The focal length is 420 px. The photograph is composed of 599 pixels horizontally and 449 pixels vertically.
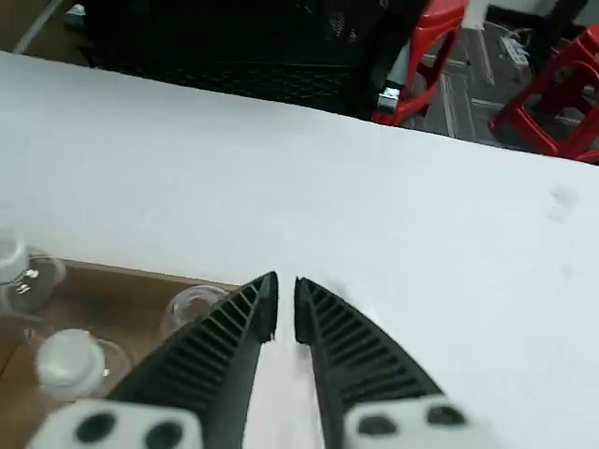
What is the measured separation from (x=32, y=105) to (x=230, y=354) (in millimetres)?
444

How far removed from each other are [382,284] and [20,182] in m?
0.339

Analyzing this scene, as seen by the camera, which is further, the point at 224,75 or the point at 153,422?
the point at 224,75

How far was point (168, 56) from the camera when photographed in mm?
598

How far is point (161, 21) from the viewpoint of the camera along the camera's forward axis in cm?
55.7

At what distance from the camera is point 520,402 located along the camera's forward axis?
13.18 inches

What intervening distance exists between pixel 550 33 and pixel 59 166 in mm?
2103

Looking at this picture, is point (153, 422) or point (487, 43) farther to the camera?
point (487, 43)

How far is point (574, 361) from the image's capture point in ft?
1.177

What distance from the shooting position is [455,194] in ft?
1.449

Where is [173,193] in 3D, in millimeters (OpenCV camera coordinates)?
(-113, -24, 399)

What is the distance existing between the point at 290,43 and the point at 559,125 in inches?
62.12

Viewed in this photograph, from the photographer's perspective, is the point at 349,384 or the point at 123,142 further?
the point at 123,142

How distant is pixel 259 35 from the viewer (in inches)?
21.60

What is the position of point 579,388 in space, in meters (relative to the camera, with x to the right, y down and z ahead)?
(0.234, 0.139, 0.347)

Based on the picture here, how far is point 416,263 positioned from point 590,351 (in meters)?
0.163

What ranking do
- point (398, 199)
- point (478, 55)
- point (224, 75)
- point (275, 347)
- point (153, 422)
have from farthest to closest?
point (478, 55) > point (224, 75) > point (398, 199) > point (275, 347) > point (153, 422)

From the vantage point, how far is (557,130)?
169.1 cm

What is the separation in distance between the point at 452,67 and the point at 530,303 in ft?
5.666

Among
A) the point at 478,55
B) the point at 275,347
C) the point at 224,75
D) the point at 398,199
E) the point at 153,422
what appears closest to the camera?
the point at 153,422

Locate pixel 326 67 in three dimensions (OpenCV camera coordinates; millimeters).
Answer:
(43, -202, 569)

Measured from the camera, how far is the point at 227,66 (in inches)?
23.72

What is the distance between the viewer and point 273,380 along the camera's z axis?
0.318 metres
